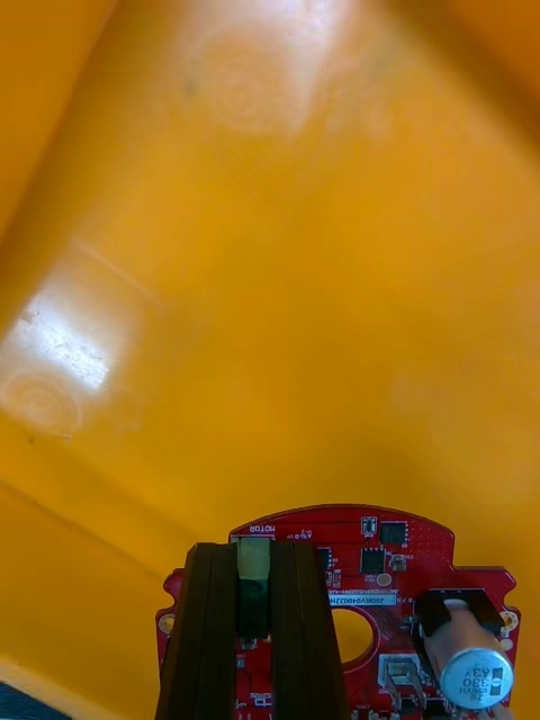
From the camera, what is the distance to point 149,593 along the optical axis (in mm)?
231

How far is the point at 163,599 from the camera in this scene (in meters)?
0.23

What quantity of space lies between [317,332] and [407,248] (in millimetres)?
45

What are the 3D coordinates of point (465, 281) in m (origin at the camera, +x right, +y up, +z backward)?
(0.075, 0.025, -0.160)

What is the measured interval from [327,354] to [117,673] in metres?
0.17

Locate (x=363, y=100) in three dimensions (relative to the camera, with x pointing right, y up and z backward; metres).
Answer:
(0.034, 0.080, -0.142)

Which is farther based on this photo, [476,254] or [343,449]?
[343,449]

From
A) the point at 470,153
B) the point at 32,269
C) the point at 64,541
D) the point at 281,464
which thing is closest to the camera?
the point at 470,153

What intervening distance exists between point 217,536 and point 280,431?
2.82 inches

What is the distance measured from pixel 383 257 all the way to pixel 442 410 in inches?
2.73

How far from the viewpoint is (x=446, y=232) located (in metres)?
0.15

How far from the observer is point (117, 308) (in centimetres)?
17.8

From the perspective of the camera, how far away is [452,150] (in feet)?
0.47

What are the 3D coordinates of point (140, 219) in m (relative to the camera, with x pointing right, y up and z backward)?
(-0.044, 0.048, -0.163)

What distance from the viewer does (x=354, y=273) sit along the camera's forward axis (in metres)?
0.16

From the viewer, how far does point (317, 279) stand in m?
0.17

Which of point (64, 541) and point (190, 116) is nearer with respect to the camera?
point (190, 116)

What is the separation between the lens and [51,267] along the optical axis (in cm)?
17.4

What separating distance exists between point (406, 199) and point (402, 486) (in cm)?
12.4

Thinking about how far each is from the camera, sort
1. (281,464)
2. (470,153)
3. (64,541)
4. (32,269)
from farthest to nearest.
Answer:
(64,541) → (281,464) → (32,269) → (470,153)

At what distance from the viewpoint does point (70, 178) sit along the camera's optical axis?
0.16 m

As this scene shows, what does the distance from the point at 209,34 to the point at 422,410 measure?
15.6 cm

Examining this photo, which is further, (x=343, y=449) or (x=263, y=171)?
(x=343, y=449)
